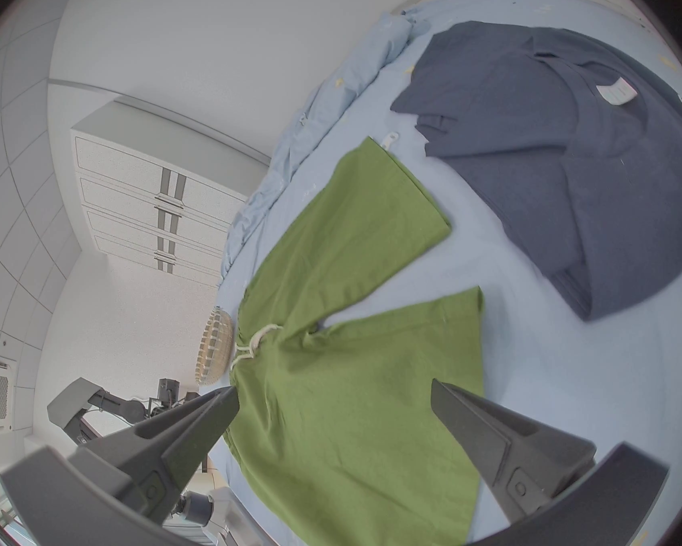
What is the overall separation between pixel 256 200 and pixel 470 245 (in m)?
0.84

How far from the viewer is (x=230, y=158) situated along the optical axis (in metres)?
1.38

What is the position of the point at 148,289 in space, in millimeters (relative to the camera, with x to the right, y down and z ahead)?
(-2290, 166, 1895)

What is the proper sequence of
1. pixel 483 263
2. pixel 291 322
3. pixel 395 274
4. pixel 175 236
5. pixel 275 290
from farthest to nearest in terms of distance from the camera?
pixel 175 236, pixel 275 290, pixel 291 322, pixel 395 274, pixel 483 263

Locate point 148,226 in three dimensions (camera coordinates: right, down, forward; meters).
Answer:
(-1.666, -0.435, 1.373)

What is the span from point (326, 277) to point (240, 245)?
852 mm

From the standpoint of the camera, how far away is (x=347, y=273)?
235 millimetres

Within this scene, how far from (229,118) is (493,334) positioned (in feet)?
6.31

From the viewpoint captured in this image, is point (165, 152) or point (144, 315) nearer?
point (165, 152)

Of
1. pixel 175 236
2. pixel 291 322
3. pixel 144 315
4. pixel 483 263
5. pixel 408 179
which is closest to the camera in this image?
pixel 483 263

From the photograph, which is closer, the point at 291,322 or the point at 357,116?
the point at 291,322

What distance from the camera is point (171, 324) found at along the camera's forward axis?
2047 mm

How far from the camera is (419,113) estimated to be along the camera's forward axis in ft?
0.78

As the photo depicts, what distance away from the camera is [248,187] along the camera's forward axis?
137.7 cm

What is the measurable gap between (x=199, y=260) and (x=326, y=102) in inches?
77.64

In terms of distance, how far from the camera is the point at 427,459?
0.10m

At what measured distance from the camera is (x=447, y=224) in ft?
0.53

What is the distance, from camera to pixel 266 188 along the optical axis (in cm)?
73.9

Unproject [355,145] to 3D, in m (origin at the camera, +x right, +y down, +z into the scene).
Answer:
(0.030, -0.241, 0.362)

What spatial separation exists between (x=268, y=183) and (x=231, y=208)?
0.86 metres

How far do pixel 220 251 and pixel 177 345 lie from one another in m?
1.49

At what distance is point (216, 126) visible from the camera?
4.211 feet

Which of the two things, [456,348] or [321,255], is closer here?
[456,348]
